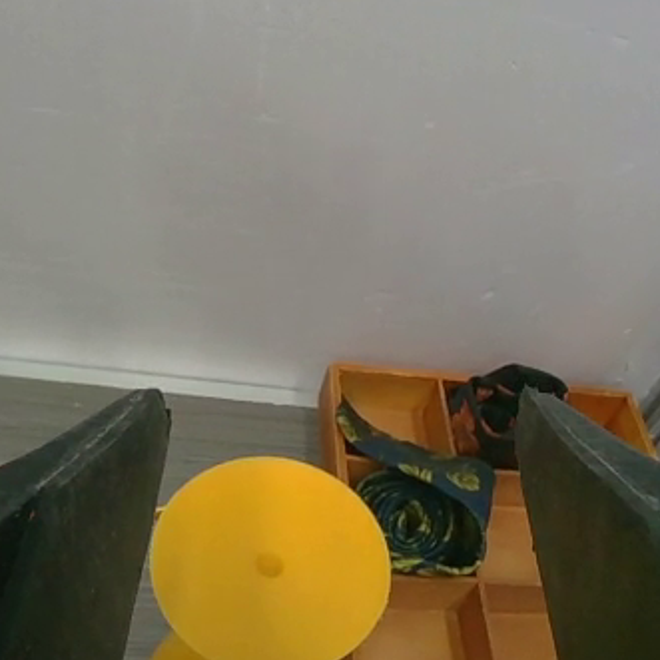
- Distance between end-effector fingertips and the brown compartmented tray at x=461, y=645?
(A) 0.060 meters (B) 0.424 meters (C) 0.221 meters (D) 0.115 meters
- (B) 0.424 meters
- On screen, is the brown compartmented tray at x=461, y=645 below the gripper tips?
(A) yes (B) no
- (A) yes
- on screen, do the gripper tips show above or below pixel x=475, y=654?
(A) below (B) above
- (B) above
